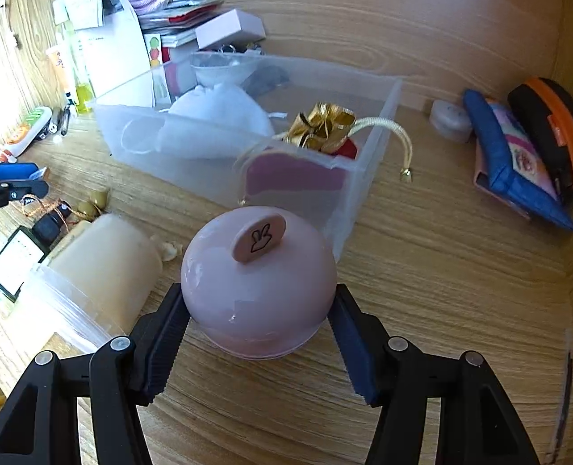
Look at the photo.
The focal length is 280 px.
Question: Of point (34, 252) and point (63, 405), which lies nearer to the camera?
Answer: point (63, 405)

Question: I'd like the distance from the camera to point (147, 434). In centimetres, please.
Answer: 9.9 centimetres

Question: Length of the straight line joining point (176, 139) and point (266, 149) (centimetres)?
Answer: 7.6 centimetres

